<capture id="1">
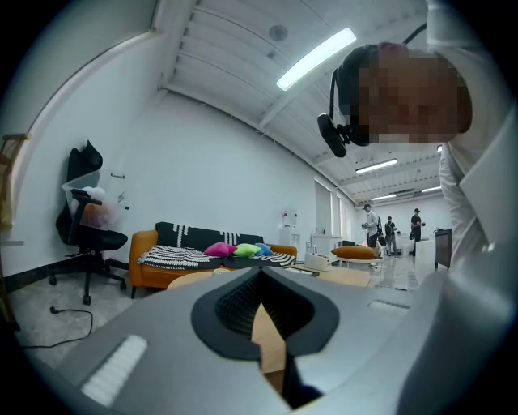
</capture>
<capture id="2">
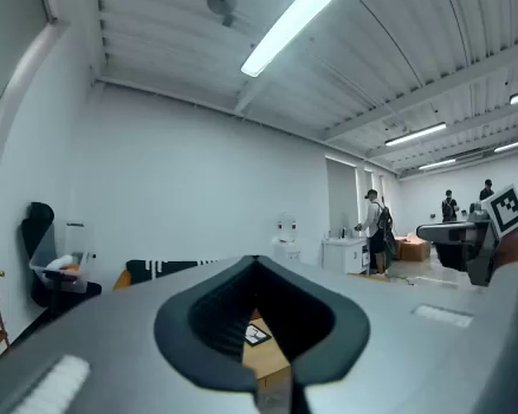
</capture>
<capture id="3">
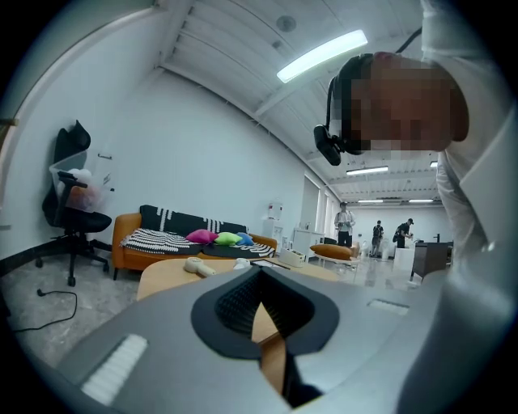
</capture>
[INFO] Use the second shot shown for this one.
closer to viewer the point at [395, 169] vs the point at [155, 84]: point at [155, 84]
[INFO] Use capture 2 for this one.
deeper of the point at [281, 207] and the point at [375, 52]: point at [281, 207]
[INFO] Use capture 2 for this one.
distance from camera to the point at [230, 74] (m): 1.8
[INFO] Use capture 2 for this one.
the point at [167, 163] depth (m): 2.0
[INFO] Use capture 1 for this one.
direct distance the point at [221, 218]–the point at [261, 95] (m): 2.2
